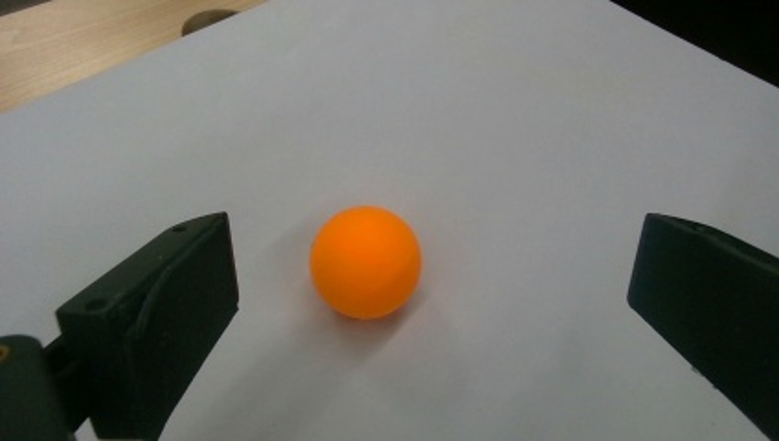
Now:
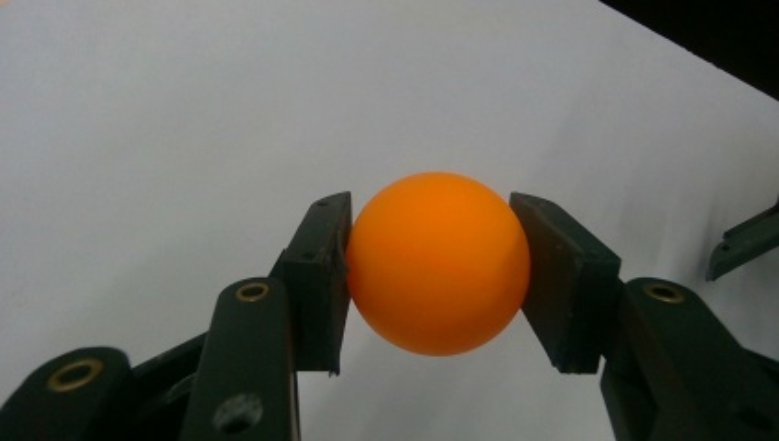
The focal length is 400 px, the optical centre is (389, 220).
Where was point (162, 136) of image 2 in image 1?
[276, 200]
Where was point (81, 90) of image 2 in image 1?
[199, 146]
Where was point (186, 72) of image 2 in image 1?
[304, 131]
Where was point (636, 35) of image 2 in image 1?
out of view
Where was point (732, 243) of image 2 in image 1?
moved
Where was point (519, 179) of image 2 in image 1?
hidden
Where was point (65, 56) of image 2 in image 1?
[188, 109]
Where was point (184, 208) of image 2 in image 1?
[295, 287]
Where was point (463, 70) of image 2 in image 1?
[598, 143]
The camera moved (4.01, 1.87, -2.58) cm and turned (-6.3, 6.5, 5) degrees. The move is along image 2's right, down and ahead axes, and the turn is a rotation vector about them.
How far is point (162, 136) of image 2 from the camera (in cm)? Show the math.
Match in image 1: (276, 200)
Lens distortion: small
Without the rotation = (276, 200) rotated by (6.3, -6.5, -5) degrees = (220, 166)
Disparity in x = 220 − 162 = 58 px
Pixels from centre = 220 − 389 = -169 px
Depth = (focal length × move right − pixels from centre × move ahead) ÷ disparity = (400 × 4.01 − (-169) × (-2.58)) ÷ 58 = (1604 − 436.02) ÷ 58 = 1167.98 ÷ 58 = 20.1 cm
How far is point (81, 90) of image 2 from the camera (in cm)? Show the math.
Match in image 1: (199, 146)
Lens distortion: small
Without the rotation = (199, 146) rotated by (6.3, -6.5, -5) degrees = (126, 114)
Disparity in x = 126 − 81 = 45 px
Pixels from centre = 126 − 389 = -263 px
Depth = (focal length × move right − pixels from centre × move ahead) ÷ disparity = (400 × 4.01 − (-263) × (-2.58)) ÷ 45 = (1604 − 678.54) ÷ 45 = 925.46 ÷ 45 = 20.6 cm
